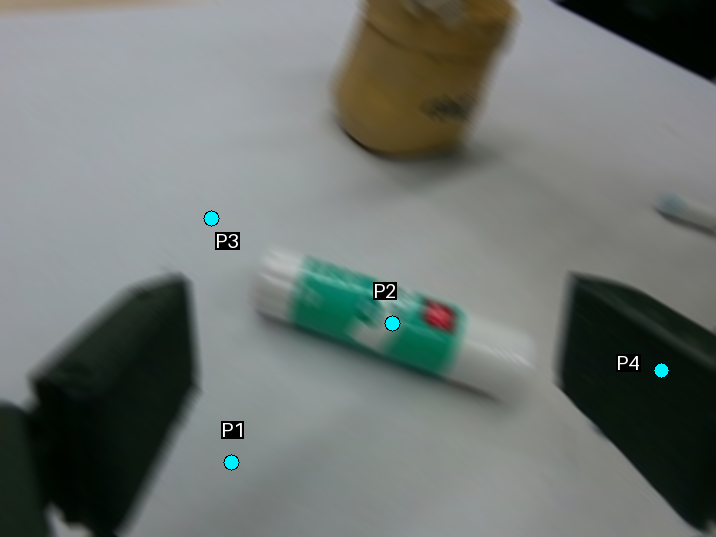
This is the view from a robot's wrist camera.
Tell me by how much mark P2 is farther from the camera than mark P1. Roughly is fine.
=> about 2 cm
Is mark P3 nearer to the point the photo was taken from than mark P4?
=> no
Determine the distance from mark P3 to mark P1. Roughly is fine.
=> about 11 cm
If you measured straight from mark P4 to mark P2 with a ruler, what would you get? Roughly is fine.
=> about 10 cm
